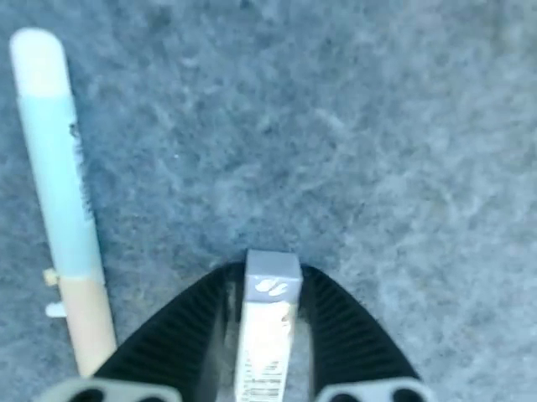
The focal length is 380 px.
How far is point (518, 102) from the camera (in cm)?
9.9
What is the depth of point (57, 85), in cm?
9.2
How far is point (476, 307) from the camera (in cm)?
12.3
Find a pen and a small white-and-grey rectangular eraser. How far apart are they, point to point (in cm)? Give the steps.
Pen: at (63, 192), depth: about 9.9 cm
Small white-and-grey rectangular eraser: at (267, 334), depth: about 11.0 cm
Difference in the image plane: about 6.7 cm
Depth difference = 11.0 - 9.9 = 1.1 cm
Distance = sqrt(difference in the image plane^2 + depth difference^2) = sqrt(6.7^2 + 1.1^2) = 6.8 cm
